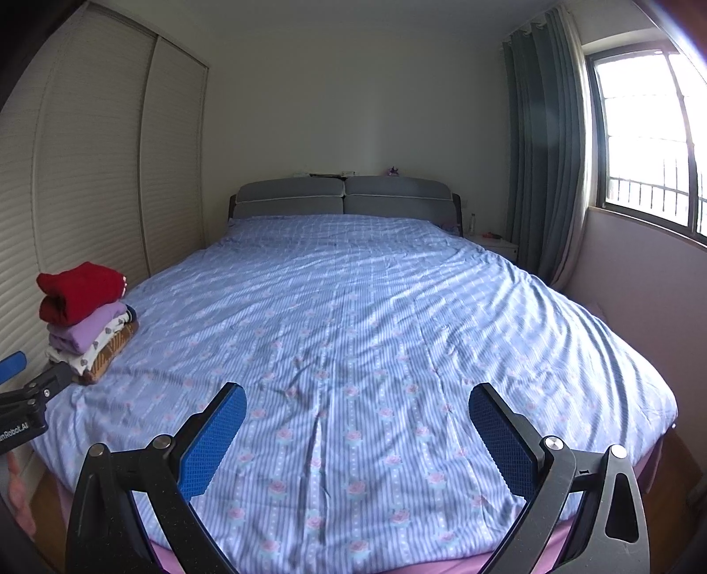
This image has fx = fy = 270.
Estimate how far from the lens the surface at x=203, y=262 is.
(a) 112.2 centimetres (b) 60.6 centimetres
Answer: (a)
Say the depth of the surface at x=272, y=309.
(a) 66.8 centimetres (b) 20.9 centimetres (c) 37.4 centimetres
Answer: (a)
distance camera the surface at x=257, y=469
(a) 19.7 centimetres (b) 29.9 centimetres
Answer: (b)
what's the real distance the surface at x=272, y=309 to the surface at x=203, y=262
(a) 142.5 centimetres (b) 100.4 centimetres (c) 70.8 centimetres
Answer: (c)
Which is the far one, the surface at x=537, y=448 or the surface at x=138, y=306?
(a) the surface at x=138, y=306 (b) the surface at x=537, y=448
Answer: (a)
How far is the surface at x=448, y=285 to the surface at x=257, y=469?
(a) 75.8 centimetres (b) 144.5 centimetres (c) 275.3 centimetres
Answer: (a)
Please tell me the depth of the surface at x=345, y=181 as seen from the camera.
(a) 409.4 centimetres (b) 1616.3 centimetres (c) 206.0 centimetres (d) 813.5 centimetres
Answer: (c)
How far does the surface at x=537, y=448 sit from the surface at x=345, y=181?
(a) 495.9 centimetres (b) 225.9 centimetres (c) 1088.6 centimetres
Answer: (b)
